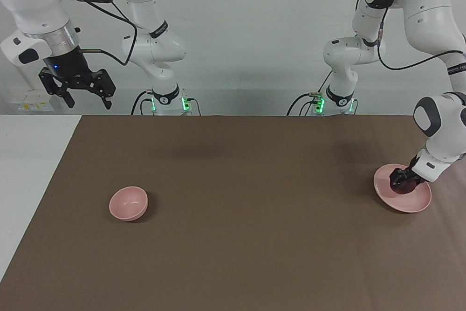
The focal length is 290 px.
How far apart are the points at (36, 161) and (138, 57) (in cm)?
55.2
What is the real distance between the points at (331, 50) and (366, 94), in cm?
98.6
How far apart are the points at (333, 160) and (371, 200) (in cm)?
20.3
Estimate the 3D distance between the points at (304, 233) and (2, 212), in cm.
100.5
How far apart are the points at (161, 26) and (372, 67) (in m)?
1.346
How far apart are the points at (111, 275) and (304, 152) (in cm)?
78.5
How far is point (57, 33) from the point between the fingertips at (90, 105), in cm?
21.0
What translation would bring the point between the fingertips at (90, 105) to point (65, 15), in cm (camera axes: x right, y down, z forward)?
5.2, -12.9, -17.9
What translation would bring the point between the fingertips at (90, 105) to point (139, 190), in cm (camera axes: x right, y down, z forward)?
2.3, 22.9, 26.0
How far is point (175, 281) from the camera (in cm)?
83.4
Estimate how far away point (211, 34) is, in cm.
161.4
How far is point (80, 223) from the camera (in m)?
0.940
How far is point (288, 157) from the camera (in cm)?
111.1
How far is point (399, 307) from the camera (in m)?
0.801
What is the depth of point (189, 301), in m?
0.805
